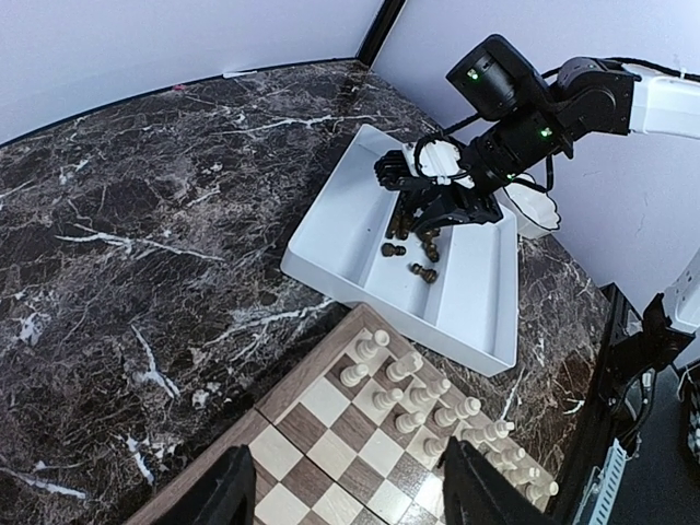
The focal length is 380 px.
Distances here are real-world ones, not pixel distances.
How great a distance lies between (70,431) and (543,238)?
0.694m

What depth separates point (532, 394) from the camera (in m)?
0.391

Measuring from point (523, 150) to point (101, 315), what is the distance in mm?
409

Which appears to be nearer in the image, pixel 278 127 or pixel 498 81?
pixel 498 81

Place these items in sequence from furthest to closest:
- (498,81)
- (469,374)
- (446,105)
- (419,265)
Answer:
(446,105)
(419,265)
(469,374)
(498,81)

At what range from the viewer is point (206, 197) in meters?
0.376

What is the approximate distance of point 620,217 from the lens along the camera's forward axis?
0.572 m

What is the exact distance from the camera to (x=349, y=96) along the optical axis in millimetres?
601

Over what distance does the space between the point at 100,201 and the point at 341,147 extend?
1.062 ft

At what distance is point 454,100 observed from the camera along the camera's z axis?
70.4 cm

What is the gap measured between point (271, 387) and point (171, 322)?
10.1cm

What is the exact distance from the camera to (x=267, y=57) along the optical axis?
0.580 m

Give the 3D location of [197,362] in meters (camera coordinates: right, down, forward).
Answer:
(-0.116, 0.080, 0.283)

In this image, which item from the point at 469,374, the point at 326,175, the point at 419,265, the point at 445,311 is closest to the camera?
the point at 469,374

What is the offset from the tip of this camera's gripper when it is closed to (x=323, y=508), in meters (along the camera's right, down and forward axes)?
(-0.015, 0.121, 0.138)

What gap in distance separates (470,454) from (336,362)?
0.750 feet

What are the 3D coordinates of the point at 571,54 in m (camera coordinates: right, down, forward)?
(0.409, -0.371, 0.506)

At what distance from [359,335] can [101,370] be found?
0.722 ft

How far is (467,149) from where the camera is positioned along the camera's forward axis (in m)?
0.362

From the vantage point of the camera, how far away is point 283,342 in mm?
322

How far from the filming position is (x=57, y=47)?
0.297 m

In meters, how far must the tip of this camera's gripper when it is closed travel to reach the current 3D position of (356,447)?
0.194

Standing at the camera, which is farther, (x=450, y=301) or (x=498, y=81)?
(x=450, y=301)

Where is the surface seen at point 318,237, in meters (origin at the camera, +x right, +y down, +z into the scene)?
(-0.023, -0.028, 0.399)

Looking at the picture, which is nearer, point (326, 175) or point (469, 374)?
point (469, 374)

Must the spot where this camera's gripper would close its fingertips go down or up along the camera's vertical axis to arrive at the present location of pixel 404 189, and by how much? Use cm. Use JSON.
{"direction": "up", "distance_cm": 12.5}

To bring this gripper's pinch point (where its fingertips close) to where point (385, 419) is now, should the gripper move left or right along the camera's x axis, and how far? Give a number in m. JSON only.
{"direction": "right", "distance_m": 0.034}
